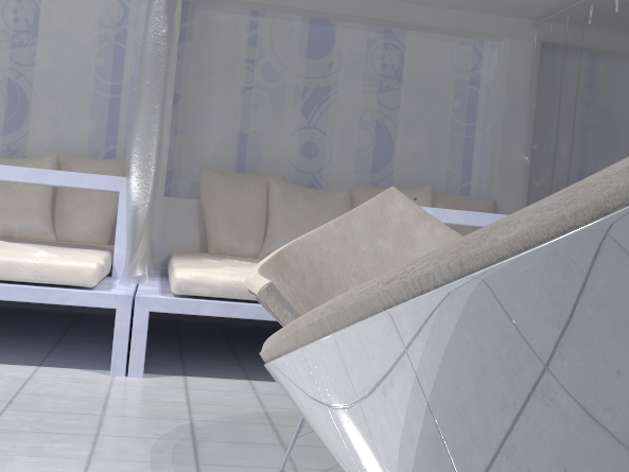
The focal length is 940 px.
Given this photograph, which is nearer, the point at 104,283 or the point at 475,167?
the point at 104,283

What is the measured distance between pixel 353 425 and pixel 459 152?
5.14m

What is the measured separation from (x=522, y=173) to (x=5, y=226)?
3.04 m

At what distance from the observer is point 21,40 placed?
5483mm

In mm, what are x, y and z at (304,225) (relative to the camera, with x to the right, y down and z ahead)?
(-54, -61, 5354)

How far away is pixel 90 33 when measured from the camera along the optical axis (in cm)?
554

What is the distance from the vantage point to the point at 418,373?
81 centimetres

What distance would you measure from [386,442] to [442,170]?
512cm

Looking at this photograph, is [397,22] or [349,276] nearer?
[349,276]

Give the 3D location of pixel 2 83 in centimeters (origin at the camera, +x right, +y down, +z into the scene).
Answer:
(-181, -89, 547)

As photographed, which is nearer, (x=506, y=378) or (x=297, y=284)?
(x=506, y=378)

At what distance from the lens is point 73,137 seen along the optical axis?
5543 millimetres

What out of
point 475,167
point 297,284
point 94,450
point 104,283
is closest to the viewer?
point 94,450

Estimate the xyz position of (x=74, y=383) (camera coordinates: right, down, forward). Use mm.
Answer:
(-817, 502, 3223)

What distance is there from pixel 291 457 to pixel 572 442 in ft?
5.78

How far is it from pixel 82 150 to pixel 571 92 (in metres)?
2.82

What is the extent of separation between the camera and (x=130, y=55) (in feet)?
18.3

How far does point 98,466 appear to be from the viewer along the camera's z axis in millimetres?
2223

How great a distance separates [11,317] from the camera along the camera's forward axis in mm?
4845

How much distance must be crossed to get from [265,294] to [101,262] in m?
1.54

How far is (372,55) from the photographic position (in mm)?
5820

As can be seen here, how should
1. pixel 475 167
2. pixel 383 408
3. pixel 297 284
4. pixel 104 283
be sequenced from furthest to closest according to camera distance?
pixel 475 167, pixel 104 283, pixel 297 284, pixel 383 408

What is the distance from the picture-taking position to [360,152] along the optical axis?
19.1ft
